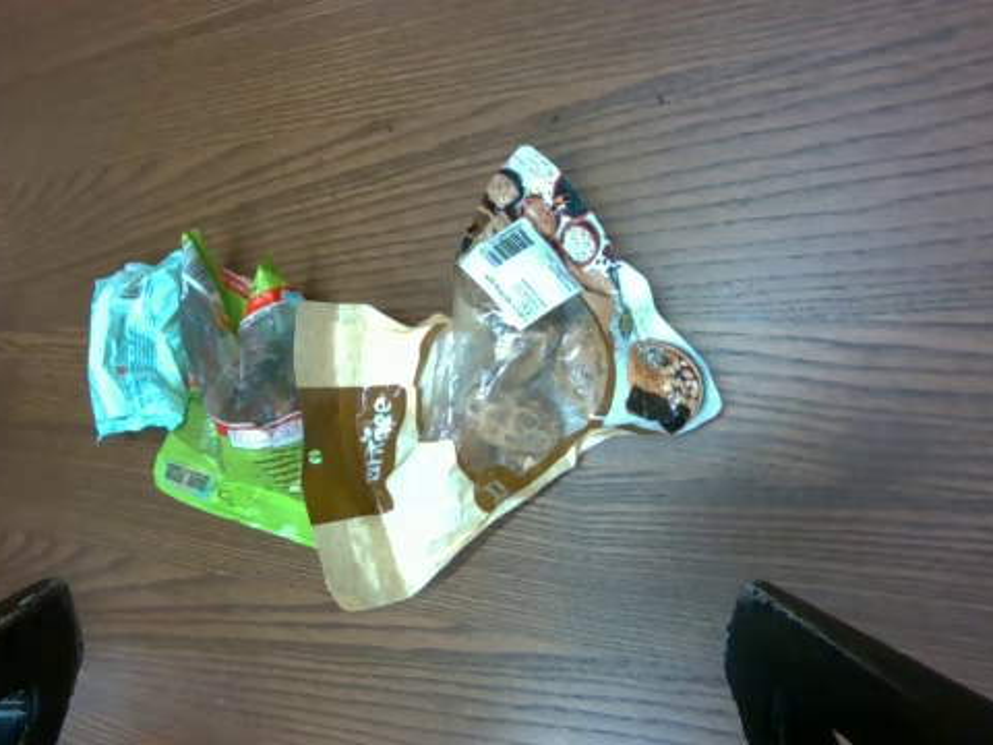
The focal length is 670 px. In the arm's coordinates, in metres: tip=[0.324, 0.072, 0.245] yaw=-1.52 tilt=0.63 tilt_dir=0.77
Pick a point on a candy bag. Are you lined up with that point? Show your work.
Candy bag: at (458, 406)
Where the gripper would land, going straight down: (629, 456)
Error right in the image: about -0.076 m
Error up in the image: about 0.024 m
Image right, in the arm's axes = (cos(yaw), sin(yaw)) = (cos(-1.52), sin(-1.52)) = (0.051, -0.999)
Image up, in the arm's axes = (-sin(yaw), cos(yaw)) = (0.999, 0.051)
Move = error right * image right + error up * image up = -0.076 * (0.051, -0.999) + 0.024 * (0.999, 0.051) = (0.020, 0.077) m
New position = tip + move = (0.324, 0.072) + (0.020, 0.077) = (0.344, 0.149) m
Length of the move = sqrt(0.020^2 + 0.077^2) = 0.080 m
Lined up (within 0.02 m)? 0.080 >= 0.02, so no
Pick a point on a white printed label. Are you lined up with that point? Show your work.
White printed label: at (514, 265)
Where the gripper would land, going straight down: (629, 456)
Error right in the image: about -0.047 m
Error up in the image: about 0.091 m
Image right, in the arm's axes = (cos(yaw), sin(yaw)) = (cos(-1.52), sin(-1.52)) = (0.051, -0.999)
Image up, in the arm's axes = (-sin(yaw), cos(yaw)) = (0.999, 0.051)
Move = error right * image right + error up * image up = -0.047 * (0.051, -0.999) + 0.091 * (0.999, 0.051) = (0.089, 0.052) m
New position = tip + move = (0.324, 0.072) + (0.089, 0.052) = (0.413, 0.124) m
Length of the move = sqrt(0.089^2 + 0.052^2) = 0.103 m
Lined up (within 0.02 m)? 0.103 >= 0.02, so no
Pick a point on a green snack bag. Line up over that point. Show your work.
Green snack bag: at (228, 464)
Where the gripper would land, going straight down: (629, 456)
Error right in the image: about -0.219 m
Error up in the image: about -0.013 m
Image right, in the arm's axes = (cos(yaw), sin(yaw)) = (cos(-1.52), sin(-1.52)) = (0.051, -0.999)
Image up, in the arm's axes = (-sin(yaw), cos(yaw)) = (0.999, 0.051)
Move = error right * image right + error up * image up = -0.219 * (0.051, -0.999) + (-0.013) * (0.999, 0.051) = (-0.024, 0.218) m
New position = tip + move = (0.324, 0.072) + (-0.024, 0.218) = (0.300, 0.290) m
Length of the move = sqrt((-0.024)^2 + 0.218^2) = 0.219 m
Already lined up (within 0.02 m)? 0.219 >= 0.02, so no
